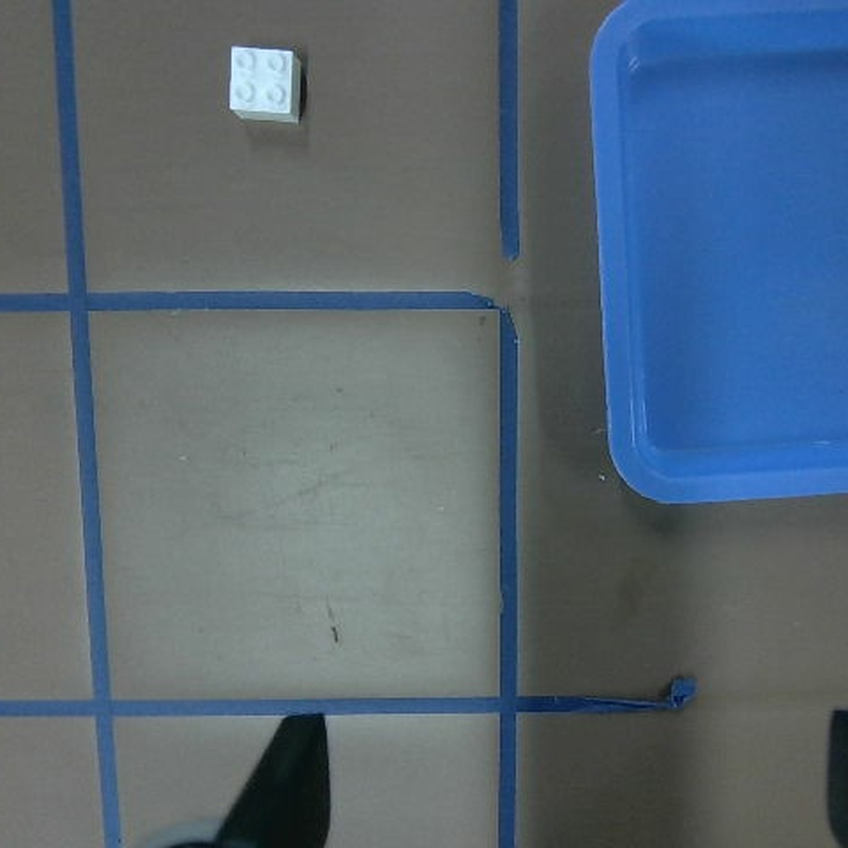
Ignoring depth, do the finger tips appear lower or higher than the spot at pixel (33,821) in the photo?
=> higher
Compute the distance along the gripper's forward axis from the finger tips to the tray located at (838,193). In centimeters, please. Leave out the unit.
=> 31
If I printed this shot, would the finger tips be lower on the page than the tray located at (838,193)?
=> yes
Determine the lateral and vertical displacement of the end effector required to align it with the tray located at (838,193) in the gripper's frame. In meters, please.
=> right 0.16 / up 0.16
